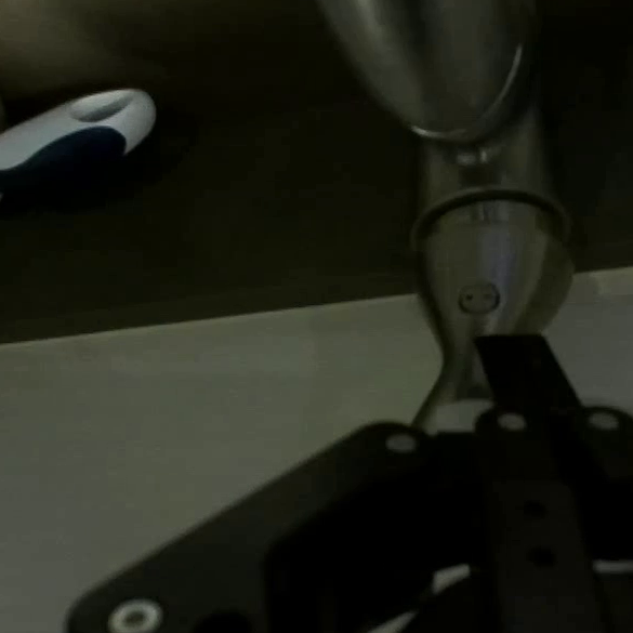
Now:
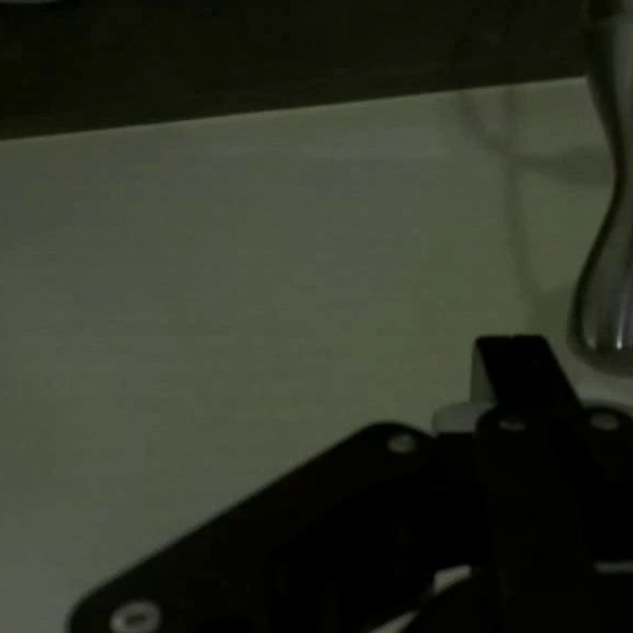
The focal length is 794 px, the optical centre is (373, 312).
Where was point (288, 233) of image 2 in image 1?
[169, 444]
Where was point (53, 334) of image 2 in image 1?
out of view
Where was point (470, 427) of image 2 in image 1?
on the gripper
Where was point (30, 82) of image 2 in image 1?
out of view
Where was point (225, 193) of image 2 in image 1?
[109, 406]
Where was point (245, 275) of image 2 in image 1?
[124, 489]
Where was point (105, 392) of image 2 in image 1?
out of view
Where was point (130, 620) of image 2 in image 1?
on the gripper
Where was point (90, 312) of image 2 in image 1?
out of view
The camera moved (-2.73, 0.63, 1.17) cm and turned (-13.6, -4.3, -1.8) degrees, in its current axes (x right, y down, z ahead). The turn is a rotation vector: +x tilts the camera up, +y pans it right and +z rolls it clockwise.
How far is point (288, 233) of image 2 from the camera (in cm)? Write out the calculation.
In image 1: (169, 444)
Lens distortion: small
Without the rotation = (169, 444) rotated by (13.6, 4.3, 1.8) degrees = (232, 248)
Parallax in x = 232 − 288 = -56 px
Pixels from centre = 232 − 373 = -141 px
Depth = (focal length × move right − pixels from centre × move ahead) / parallax = (794 × (-2.73) − (-141) × 1.17) / (-56) = (-2167.62 − (-164.97)) / (-56) = -2002.65 / (-56) = 35.8 cm
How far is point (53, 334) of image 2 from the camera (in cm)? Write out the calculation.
In image 1: out of view, so can't triangulate
Depth by eye ≈ 38.8 cm
